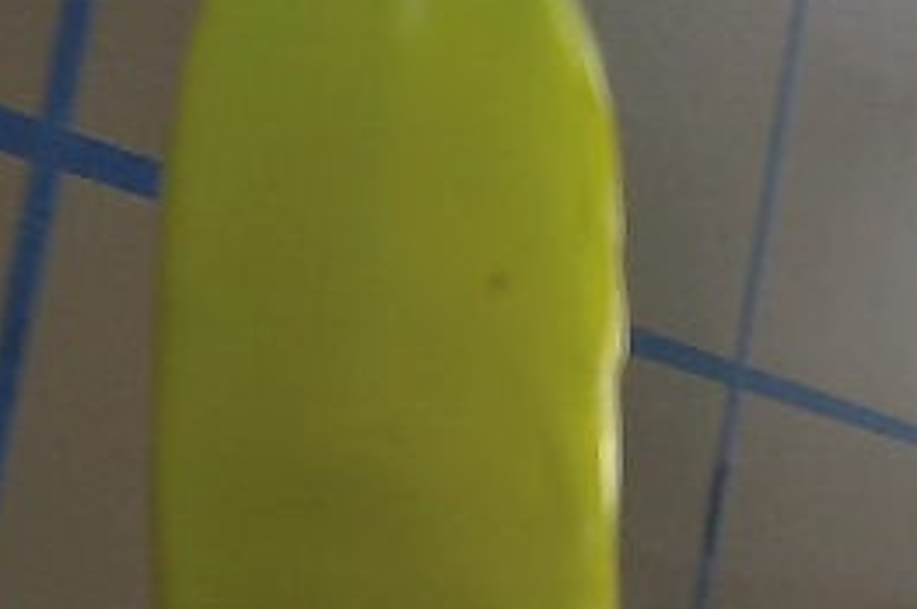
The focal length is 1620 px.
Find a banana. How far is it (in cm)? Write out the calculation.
Location: (393, 176)
Opposite edges: (159, 390), (614, 395)
Size in the image = √((614 − 159)² + (395 − 390)²) = 455 px
Physical size ≈ 3.0 cm
Depth = focal length × physical size ÷ size in the image = 1620 × 3.0 ÷ 455 = 10.7 cm
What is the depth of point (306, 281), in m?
0.104
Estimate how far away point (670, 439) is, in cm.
59.5
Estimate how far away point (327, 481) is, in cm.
10.5
